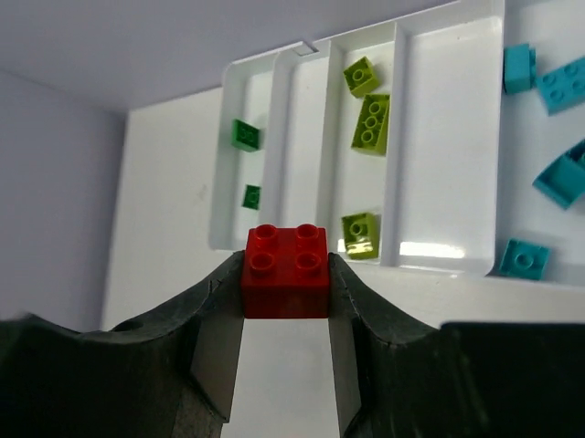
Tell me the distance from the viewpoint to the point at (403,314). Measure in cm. 8.4 centimetres
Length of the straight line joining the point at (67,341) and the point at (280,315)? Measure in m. 0.096 metres
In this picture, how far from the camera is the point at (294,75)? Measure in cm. 48.8 centimetres
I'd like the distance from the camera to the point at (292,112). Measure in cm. 48.4 centimetres
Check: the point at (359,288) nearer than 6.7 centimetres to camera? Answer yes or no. no
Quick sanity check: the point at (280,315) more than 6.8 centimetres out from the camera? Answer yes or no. yes
